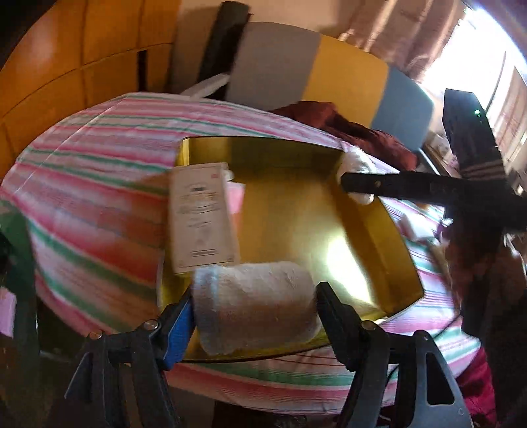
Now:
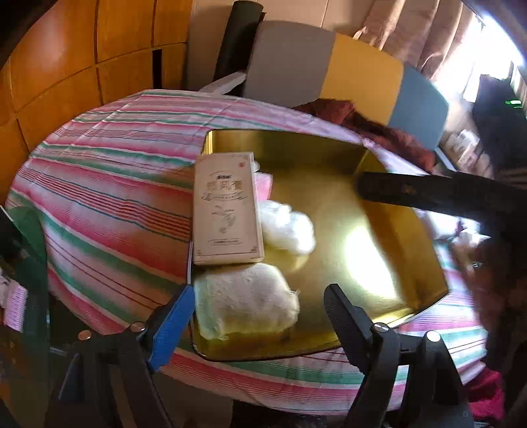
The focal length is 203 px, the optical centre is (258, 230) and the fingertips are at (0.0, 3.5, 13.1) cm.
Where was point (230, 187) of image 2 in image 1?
[204, 199]
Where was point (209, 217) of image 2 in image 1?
[185, 229]
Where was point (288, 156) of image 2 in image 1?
[265, 160]
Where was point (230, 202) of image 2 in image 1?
[204, 214]
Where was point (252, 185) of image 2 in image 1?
[225, 196]
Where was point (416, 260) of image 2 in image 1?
[390, 263]
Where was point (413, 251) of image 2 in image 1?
[387, 254]
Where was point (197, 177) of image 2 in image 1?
[173, 188]
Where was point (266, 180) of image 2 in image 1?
[239, 190]
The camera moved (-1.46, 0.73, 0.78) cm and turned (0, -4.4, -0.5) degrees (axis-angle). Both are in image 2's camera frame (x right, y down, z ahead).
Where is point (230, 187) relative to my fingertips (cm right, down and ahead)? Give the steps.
In image 1: (204, 199)
Lens distortion: too large to triangulate
Depth by eye ~ 16.1 cm
Right of the camera = (x - centre x) * depth / focal length = (230 - 258) * 16.1 / 203 = -2.2 cm
Down from the camera = (y - centre y) * depth / focal length = (187 - 230) * 16.1 / 203 = -3.4 cm
From the fingertips = (right, down, depth) - fingertips = (-2.2, -3.4, 16.1) - (0.0, 3.5, 13.1) = (-2.2, -6.9, 3.0) cm
Between the fingers? no
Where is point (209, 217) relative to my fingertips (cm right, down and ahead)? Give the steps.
In image 1: (185, 229)
Lens distortion: too large to triangulate
Depth by eye ~ 15.1 cm
Right of the camera = (x - centre x) * depth / focal length = (209 - 258) * 15.1 / 203 = -3.6 cm
Down from the camera = (y - centre y) * depth / focal length = (217 - 230) * 15.1 / 203 = -1.0 cm
From the fingertips = (right, down, depth) - fingertips = (-3.6, -1.0, 15.1) - (0.0, 3.5, 13.1) = (-3.6, -4.5, 2.0) cm
Between the fingers? no
